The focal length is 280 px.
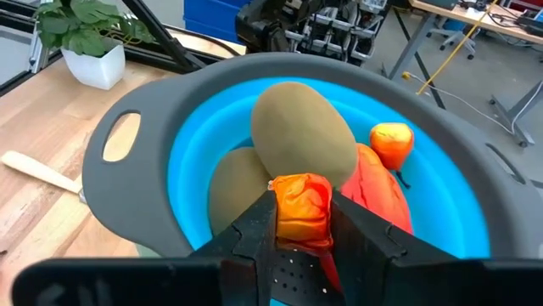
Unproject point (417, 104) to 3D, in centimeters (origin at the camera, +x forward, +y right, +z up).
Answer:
(20.6, 10.9, 3.7)

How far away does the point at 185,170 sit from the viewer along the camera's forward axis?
0.148 metres

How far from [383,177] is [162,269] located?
16.4 cm

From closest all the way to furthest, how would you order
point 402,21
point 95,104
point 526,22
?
point 95,104 < point 526,22 < point 402,21

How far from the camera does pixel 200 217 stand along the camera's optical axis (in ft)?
0.484

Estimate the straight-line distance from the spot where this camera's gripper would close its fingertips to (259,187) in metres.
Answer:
0.048

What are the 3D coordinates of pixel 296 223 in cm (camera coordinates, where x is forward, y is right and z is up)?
(9.1, 0.8, -2.3)

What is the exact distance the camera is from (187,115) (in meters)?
0.156

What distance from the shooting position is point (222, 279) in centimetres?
3.6

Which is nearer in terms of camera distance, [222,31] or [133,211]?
[133,211]

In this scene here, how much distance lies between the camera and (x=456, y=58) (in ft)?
10.615

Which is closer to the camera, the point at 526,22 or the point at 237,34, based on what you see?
the point at 237,34

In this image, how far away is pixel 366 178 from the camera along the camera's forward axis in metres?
0.173

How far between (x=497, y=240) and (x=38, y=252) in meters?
0.402

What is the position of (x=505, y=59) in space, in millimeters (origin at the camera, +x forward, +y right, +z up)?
(3585, 3050, 1251)

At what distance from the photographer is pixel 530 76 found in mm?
3322

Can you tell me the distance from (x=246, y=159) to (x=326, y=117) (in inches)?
2.15

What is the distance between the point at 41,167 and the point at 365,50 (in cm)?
210.5

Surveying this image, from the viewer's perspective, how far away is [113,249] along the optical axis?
309 mm

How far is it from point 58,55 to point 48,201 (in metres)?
0.323

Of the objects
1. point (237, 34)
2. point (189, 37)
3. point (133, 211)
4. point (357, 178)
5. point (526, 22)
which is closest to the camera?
point (133, 211)

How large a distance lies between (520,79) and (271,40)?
406.2 cm

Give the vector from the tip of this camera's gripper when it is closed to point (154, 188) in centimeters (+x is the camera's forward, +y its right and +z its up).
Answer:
(0.0, -5.7, 0.5)

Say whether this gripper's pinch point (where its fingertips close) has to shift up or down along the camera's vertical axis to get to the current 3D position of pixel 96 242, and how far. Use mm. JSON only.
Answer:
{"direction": "down", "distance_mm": 81}

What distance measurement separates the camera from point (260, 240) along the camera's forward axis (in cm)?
6.6

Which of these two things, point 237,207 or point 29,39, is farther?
point 29,39

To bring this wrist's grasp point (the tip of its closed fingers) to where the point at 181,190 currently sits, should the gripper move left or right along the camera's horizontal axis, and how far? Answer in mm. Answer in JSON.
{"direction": "left", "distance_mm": 57}
